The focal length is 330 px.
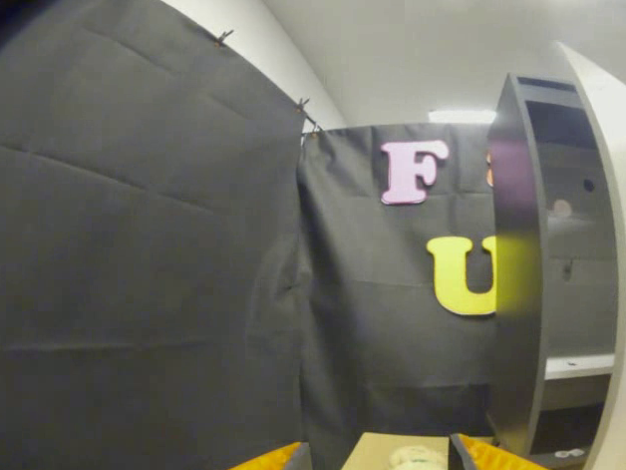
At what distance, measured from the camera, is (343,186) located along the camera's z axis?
1354 mm

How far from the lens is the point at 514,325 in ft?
1.73

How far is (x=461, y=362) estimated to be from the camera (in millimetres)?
900

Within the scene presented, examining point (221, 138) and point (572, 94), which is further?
point (221, 138)

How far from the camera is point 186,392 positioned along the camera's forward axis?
2.176 ft

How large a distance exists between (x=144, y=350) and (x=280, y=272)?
611 mm

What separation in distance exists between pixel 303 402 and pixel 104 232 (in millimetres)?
931

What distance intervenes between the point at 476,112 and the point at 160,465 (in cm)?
370.9

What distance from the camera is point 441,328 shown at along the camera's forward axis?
0.97 meters

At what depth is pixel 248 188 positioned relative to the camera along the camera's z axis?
1.06 metres

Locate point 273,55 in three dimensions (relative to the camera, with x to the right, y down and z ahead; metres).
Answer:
(-0.337, -1.429, 1.897)

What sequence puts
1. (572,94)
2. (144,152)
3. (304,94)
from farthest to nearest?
(304,94) > (144,152) > (572,94)

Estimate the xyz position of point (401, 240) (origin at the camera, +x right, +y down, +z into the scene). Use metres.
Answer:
(0.337, 0.023, 1.186)

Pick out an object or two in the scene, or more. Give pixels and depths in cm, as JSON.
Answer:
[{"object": "white shelf", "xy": [577, 366], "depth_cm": 35.3}, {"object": "dark grey cabinet", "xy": [517, 271], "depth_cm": 54.2}]

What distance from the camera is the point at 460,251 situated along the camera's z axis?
3.572 feet

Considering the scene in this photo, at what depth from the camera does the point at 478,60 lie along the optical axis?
202.9cm

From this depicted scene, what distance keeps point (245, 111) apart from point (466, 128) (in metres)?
0.98

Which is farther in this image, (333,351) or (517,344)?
(333,351)
